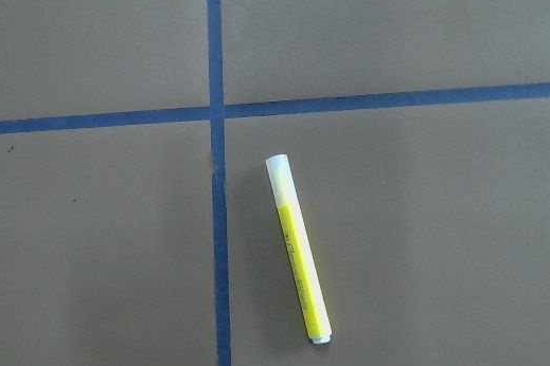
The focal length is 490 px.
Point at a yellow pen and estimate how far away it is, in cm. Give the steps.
Location: (299, 253)
Edge pixels: (275, 155), (322, 343)
Apparent size = √((322 − 275)² + (343 − 155)²) = 194 px
True size ≈ 13.3 cm
Distance = focal length × true size ÷ apparent size = 490 × 13.3 ÷ 194 = 33.6 cm
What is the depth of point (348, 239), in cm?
34.6
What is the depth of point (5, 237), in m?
0.37
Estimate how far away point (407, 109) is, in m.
0.35
